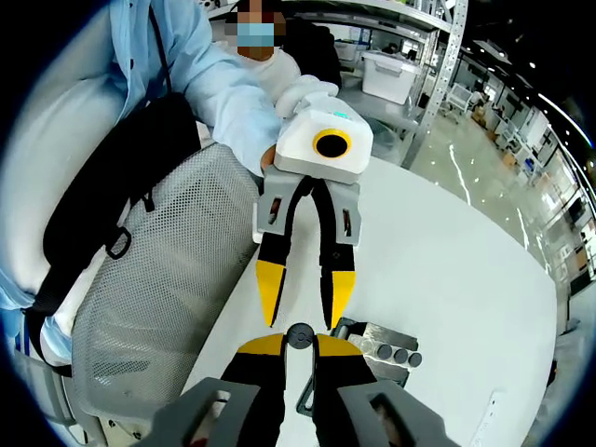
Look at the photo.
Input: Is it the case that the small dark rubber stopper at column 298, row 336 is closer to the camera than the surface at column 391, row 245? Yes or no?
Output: Yes.
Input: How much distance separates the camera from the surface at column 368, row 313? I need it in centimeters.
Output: 25.6 centimeters.
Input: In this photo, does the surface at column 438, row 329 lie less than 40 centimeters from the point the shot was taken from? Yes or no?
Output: Yes.
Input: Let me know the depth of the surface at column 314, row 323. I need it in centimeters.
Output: 24.9 centimeters.
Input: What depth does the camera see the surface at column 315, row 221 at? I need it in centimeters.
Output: 33.1 centimeters.
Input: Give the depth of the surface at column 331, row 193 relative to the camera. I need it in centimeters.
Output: 16.9 centimeters.
